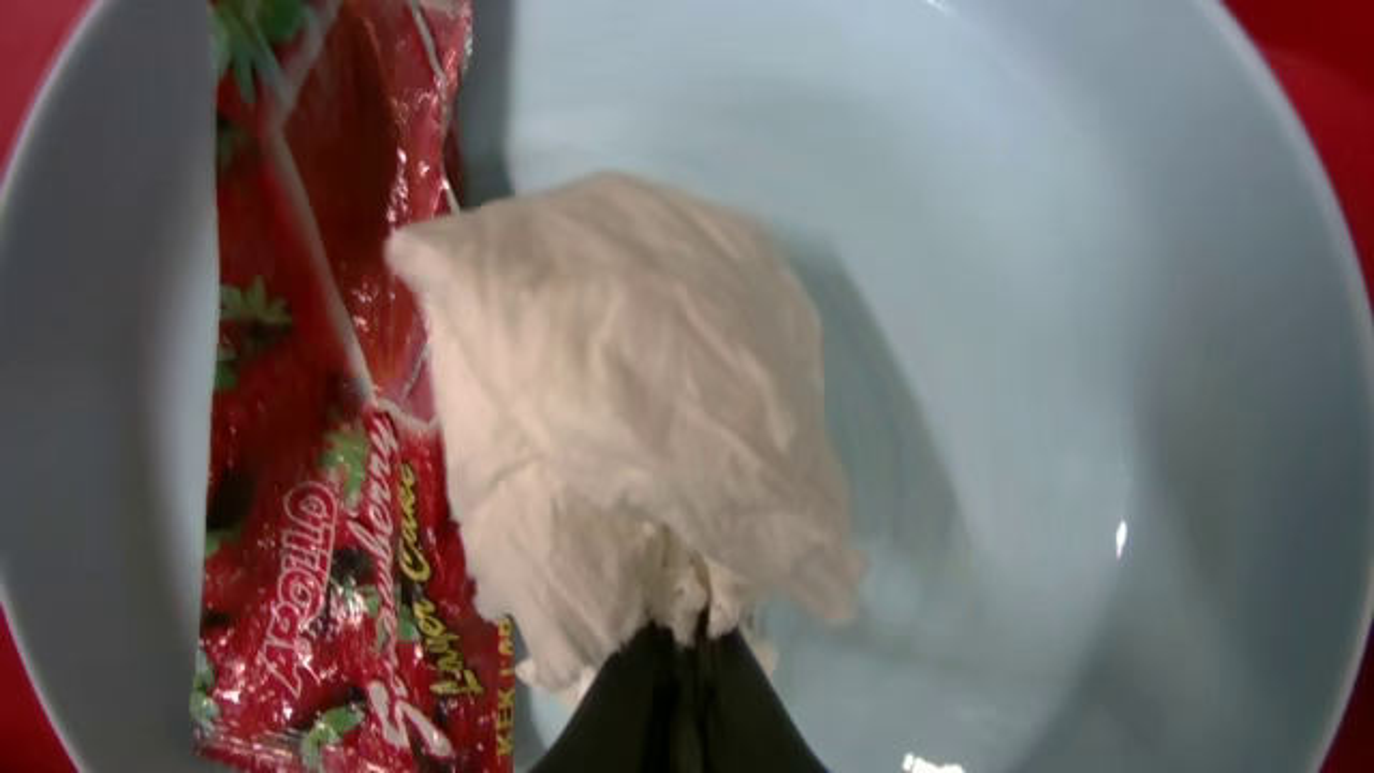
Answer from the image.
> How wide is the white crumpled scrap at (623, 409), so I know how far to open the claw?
~1.9 in.
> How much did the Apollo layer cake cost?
I can't tell its price from the photo.
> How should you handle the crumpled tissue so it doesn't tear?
Grip it gently and lift slowly
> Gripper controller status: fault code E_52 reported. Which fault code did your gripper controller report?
E_52
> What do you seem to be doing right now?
I seem to be picking up or putting down a crumpled tissue over a plate.
